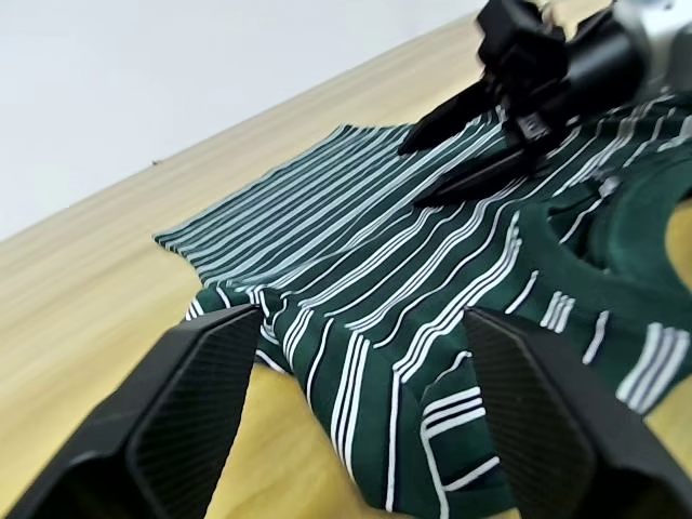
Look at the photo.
How far from the camera would you say pixel (551, 191) is?
Its depth is about 22.6 centimeters.
Estimate the distance between the camera and pixel (250, 436).
15.9 centimeters from the camera.
Who is nearer to the camera, pixel (16, 344) or pixel (476, 325)?
Pixel (476, 325) is nearer the lens.
What's the depth of pixel (492, 144) in this frame?
I'd estimate 31.6 centimeters.
Camera distance of pixel (535, 241)?
It's 18.6 centimeters away.
Is pixel (231, 407) less than 4 centimeters out from the lens? Reply YES or NO.
NO
